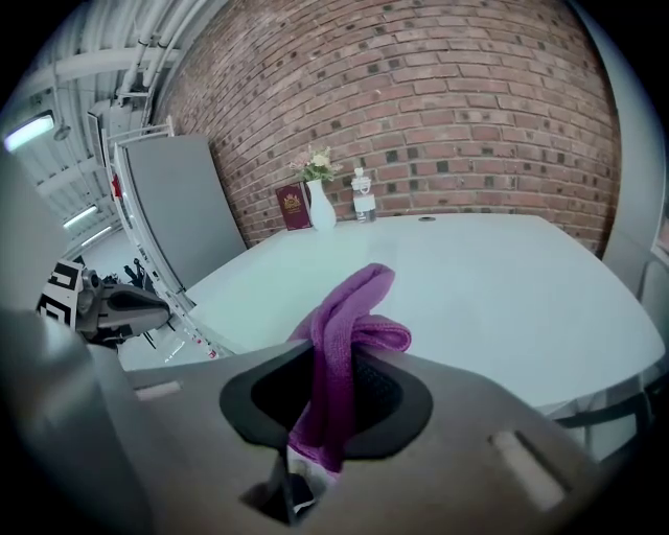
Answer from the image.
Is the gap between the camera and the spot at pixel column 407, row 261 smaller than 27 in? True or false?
True
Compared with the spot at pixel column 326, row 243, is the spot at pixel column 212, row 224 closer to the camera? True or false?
False
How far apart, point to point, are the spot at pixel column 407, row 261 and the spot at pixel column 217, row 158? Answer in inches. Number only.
49.7
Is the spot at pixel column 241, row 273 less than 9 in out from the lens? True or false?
False
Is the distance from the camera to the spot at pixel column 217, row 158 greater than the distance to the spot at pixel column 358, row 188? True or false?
True
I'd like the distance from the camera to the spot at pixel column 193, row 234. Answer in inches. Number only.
28.2
